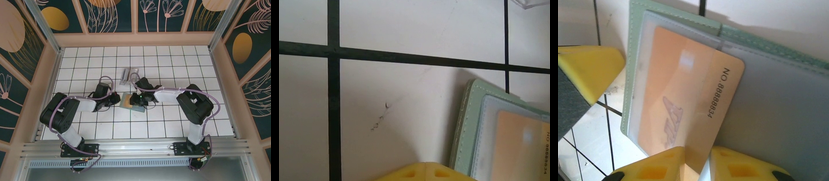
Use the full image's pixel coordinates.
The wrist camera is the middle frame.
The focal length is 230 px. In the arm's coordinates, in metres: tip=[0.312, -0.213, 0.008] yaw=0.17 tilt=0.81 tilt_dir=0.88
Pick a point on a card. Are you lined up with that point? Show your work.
Card: pixel (521, 147)
Going straight down, the gripper lands at: (420, 171)
Error right in the image ≈ 0.060 m
Error up in the image ≈ 0.004 m
Image right, in the arm's axes = (cos(yaw), sin(yaw)) = (cos(0.17), sin(0.17)) = (0.986, 0.169)
Image up, in the arm's axes = (-sin(yaw), cos(yaw)) = (-0.169, 0.986)
Move = error right · image right + error up · image up = 0.060 · (0.986, 0.169) + 0.004 · (-0.169, 0.986) = (0.058, 0.014) m
New position = tip + move = (0.312, -0.213) + (0.058, 0.014) = (0.370, -0.199) m
Distance to move = √(0.058² + 0.014²) = 0.060 m
Lined up (within 0.02 m)? 0.060 ≥ 0.02, so no
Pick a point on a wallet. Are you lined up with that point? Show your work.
Wallet: pixel (464, 123)
Going straight down, the gripper lands at: (420, 171)
Error right in the image ≈ 0.019 m
Error up in the image ≈ 0.019 m
Image right, in the arm's axes = (cos(yaw), sin(yaw)) = (cos(0.17), sin(0.17)) = (0.986, 0.169)
Image up, in the arm's axes = (-sin(yaw), cos(yaw)) = (-0.169, 0.986)
Move = error right · image right + error up · image up = 0.019 · (0.986, 0.169) + 0.019 · (-0.169, 0.986) = (0.016, 0.022) m
New position = tip + move = (0.312, -0.213) + (0.016, 0.022) = (0.328, -0.191) m
Distance to move = √(0.016² + 0.022²) = 0.027 m
Lined up (within 0.02 m)? 0.027 ≥ 0.02, so no
